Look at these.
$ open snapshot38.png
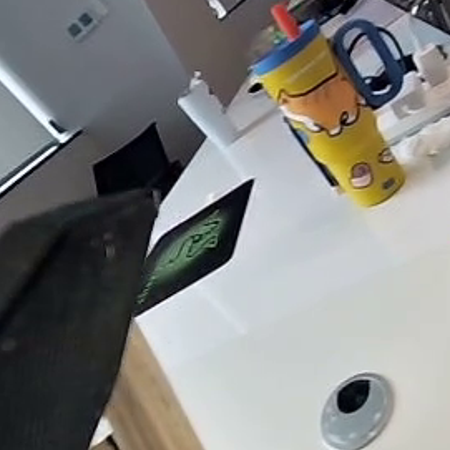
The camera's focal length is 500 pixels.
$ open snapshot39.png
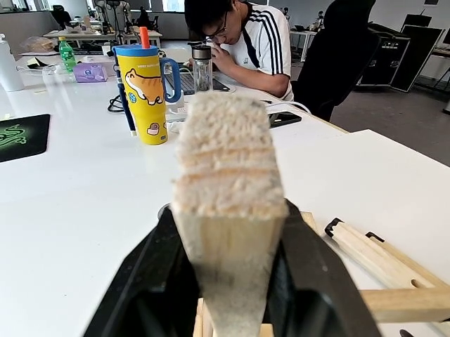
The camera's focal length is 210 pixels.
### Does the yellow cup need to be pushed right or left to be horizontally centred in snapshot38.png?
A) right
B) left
B

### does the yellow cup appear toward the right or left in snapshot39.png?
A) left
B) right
A

